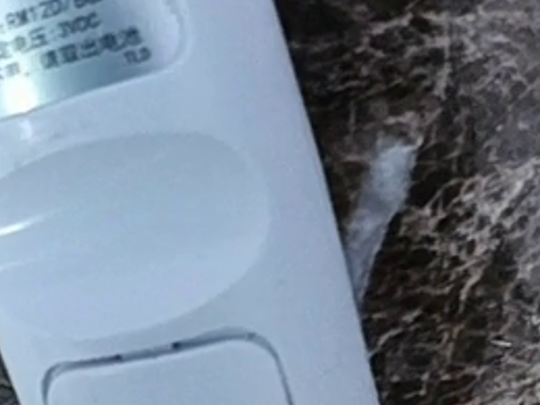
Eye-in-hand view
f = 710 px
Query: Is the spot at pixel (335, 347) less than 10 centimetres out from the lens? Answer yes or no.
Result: Yes.
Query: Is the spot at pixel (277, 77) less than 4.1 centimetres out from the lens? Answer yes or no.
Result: No.
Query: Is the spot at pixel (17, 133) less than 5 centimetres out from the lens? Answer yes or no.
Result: No.
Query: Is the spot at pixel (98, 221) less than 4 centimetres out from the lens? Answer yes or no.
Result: No.
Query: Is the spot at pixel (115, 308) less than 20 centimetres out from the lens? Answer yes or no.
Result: Yes.
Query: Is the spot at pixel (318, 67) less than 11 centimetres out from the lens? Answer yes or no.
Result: Yes.
